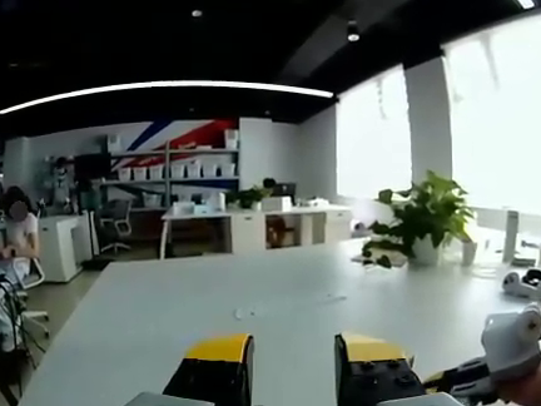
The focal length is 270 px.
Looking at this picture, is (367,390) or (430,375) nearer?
(367,390)

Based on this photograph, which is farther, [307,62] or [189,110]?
[189,110]

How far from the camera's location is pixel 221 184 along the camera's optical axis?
188.13 inches

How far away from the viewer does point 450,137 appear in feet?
7.870

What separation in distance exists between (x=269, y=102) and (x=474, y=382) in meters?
5.418

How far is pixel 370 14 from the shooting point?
2.537 m

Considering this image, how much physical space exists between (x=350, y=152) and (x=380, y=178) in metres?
0.815

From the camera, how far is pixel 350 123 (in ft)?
13.565

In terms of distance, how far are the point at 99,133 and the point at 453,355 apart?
5.458 meters

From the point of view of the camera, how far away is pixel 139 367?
1.134ft

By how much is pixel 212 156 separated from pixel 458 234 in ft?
14.496

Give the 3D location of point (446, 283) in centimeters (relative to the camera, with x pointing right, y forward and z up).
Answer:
(52.1, 63.1, -23.6)

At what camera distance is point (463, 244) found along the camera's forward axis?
80.7 centimetres

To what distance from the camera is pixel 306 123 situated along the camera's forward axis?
5305 millimetres

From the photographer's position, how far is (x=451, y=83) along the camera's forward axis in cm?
233.8

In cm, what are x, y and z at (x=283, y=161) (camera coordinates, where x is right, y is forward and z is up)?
(25.7, 518.4, 83.2)

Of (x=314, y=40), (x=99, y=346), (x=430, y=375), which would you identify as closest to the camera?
(x=430, y=375)

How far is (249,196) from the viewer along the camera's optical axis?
3.228 metres

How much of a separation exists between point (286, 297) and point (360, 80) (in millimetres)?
4216

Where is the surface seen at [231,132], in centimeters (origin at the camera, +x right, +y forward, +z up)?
(-75.0, 482.4, 133.5)

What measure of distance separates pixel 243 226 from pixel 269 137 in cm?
267.7

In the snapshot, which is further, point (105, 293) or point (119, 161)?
point (119, 161)

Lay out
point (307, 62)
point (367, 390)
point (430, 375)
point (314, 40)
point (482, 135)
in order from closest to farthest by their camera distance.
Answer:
point (367, 390) → point (430, 375) → point (482, 135) → point (314, 40) → point (307, 62)
